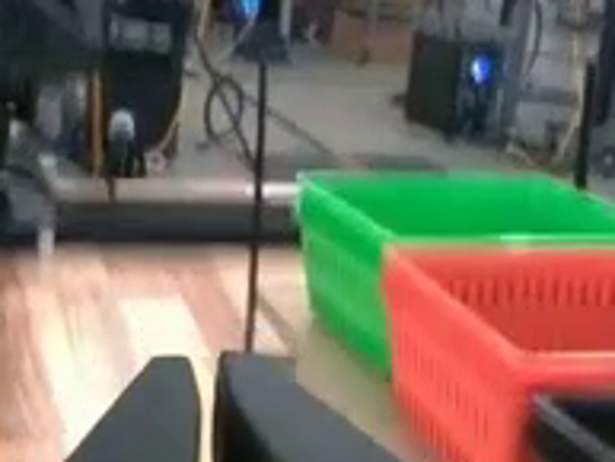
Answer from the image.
How far does the camera sit from the surface at (323, 422)?
Approximately 8.7cm.
Which is more close to camera, the surface at (250, 406) or the surface at (94, 371)?
The surface at (250, 406).
Please report the distance between the lens and the surface at (460, 87).
Approximately 452.8cm.
Along the viewing direction, how far away is the surface at (434, 195)?
Approximately 59.1cm.
